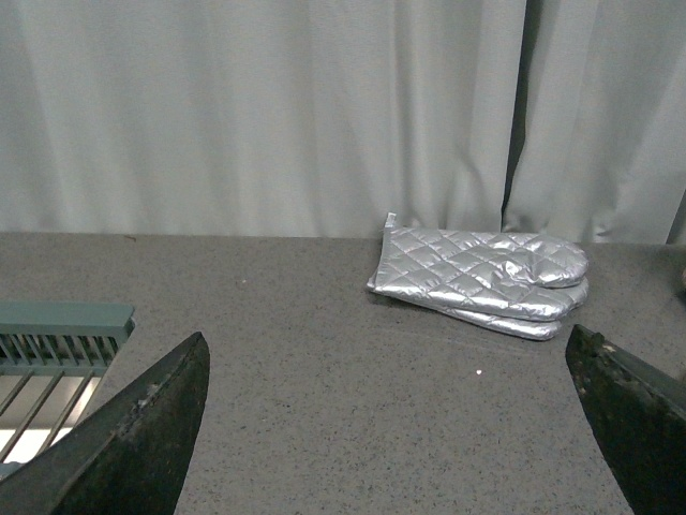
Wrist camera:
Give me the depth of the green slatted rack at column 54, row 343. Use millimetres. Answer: It's roughly 473 millimetres from the lens.
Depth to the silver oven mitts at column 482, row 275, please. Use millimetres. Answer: I'd estimate 514 millimetres.
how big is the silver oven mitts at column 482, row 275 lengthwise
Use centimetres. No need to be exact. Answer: 25 centimetres.
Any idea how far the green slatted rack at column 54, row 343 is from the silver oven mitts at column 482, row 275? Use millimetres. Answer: ~498 millimetres
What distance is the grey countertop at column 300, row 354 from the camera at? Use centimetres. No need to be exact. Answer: I'd estimate 45 centimetres.
